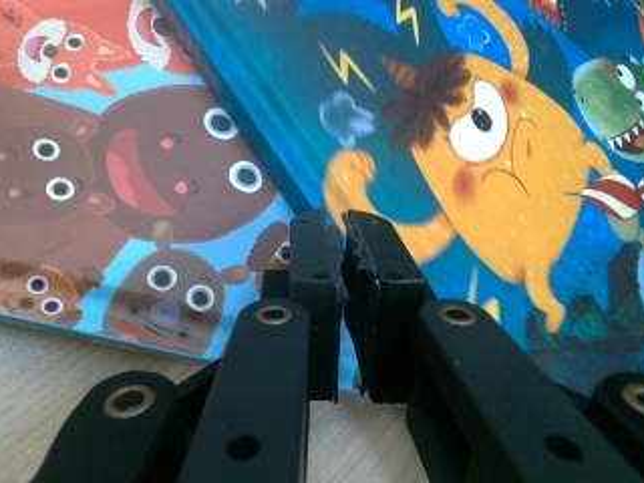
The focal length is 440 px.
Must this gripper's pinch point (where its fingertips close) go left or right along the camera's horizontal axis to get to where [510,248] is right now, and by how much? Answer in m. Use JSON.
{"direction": "right", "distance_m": 0.053}

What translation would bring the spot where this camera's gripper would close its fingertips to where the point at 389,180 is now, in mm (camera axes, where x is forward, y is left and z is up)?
(2, -15, 23)

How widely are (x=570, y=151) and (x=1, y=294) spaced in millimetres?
186

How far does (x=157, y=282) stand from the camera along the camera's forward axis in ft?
0.312

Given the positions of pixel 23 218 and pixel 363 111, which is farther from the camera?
pixel 363 111

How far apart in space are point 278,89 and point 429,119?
5.2cm

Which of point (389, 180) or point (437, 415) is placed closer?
point (437, 415)

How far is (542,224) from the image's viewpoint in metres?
0.146

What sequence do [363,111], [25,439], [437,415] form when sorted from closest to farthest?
[437,415], [25,439], [363,111]

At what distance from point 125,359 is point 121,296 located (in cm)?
2.4

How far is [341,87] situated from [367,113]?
1.0 cm

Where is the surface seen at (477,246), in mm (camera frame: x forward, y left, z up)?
(125, -43, -1)

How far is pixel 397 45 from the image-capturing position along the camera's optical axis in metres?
0.140

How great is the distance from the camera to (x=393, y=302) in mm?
75

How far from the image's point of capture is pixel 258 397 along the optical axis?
0.055 meters

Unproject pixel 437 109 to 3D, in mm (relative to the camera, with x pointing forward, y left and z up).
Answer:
(139, -36, 41)

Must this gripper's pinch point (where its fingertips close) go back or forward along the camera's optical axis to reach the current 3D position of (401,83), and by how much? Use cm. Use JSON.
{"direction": "forward", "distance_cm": 2.0}

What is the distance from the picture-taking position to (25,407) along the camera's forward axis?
94 millimetres

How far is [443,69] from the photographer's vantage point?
14.9 cm

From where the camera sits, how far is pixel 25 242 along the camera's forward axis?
8.6 centimetres

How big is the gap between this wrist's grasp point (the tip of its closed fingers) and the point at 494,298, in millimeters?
45

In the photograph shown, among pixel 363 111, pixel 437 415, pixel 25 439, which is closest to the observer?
pixel 437 415

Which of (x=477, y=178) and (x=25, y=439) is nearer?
(x=25, y=439)

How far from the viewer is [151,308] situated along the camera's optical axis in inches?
3.66

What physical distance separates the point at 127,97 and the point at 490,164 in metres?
0.109

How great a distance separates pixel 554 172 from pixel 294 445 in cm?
15.1

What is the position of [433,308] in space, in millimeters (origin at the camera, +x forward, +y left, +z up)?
(74, -18, -11)
